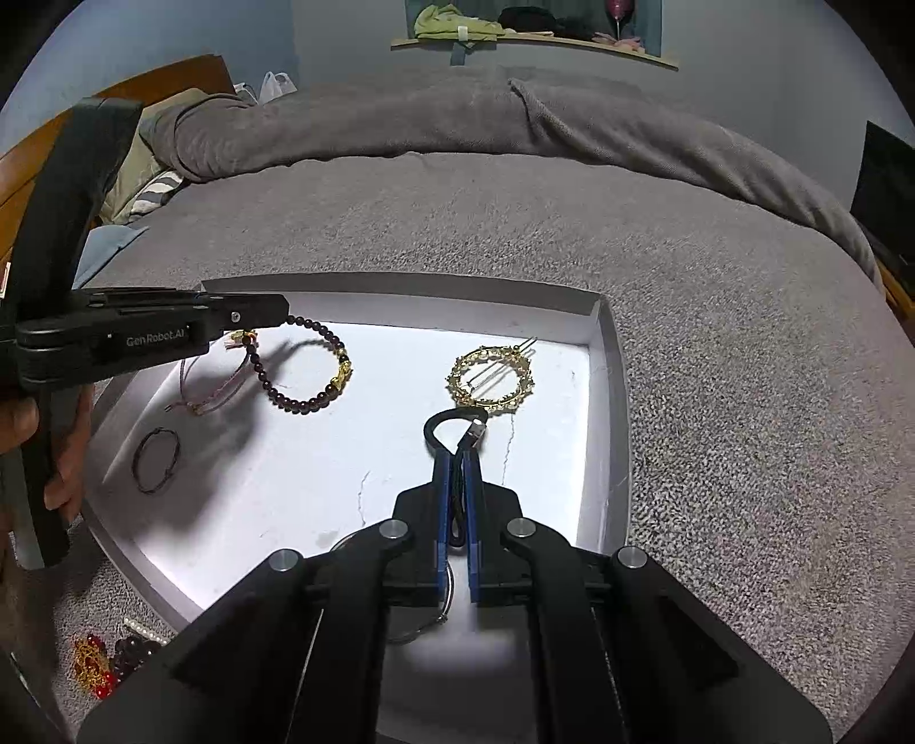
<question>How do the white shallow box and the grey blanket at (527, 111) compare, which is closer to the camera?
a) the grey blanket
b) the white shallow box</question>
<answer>b</answer>
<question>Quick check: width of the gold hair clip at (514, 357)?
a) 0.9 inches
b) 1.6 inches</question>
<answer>b</answer>
